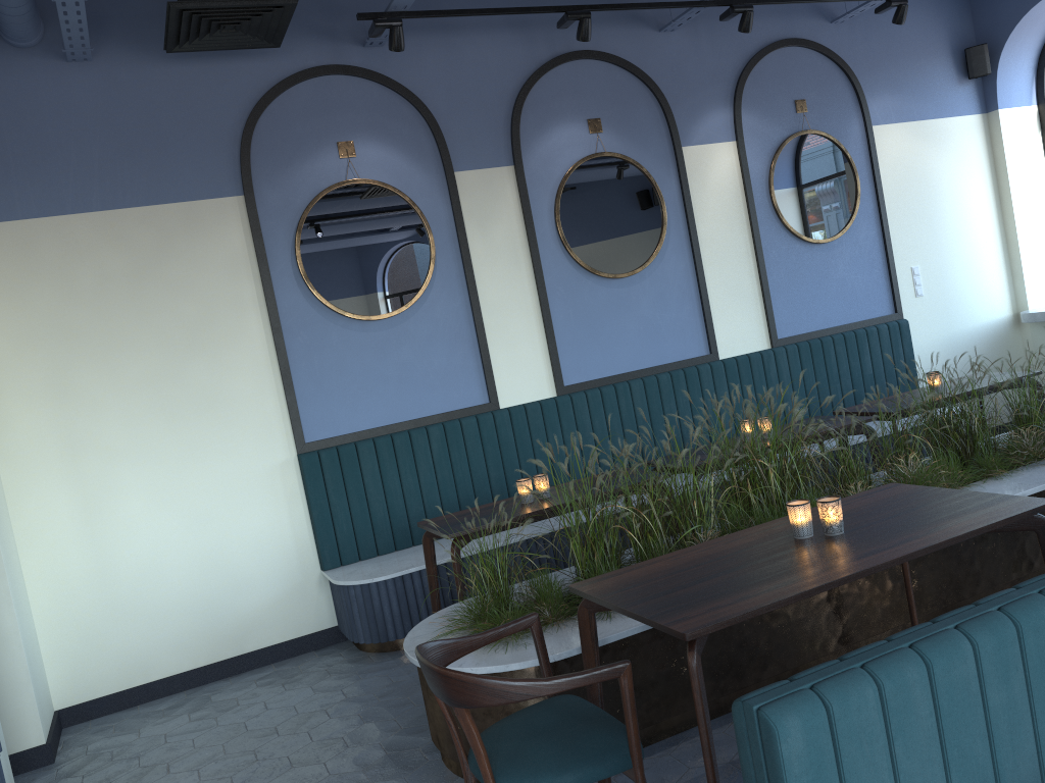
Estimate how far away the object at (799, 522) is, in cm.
303.9
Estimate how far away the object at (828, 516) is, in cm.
300.7
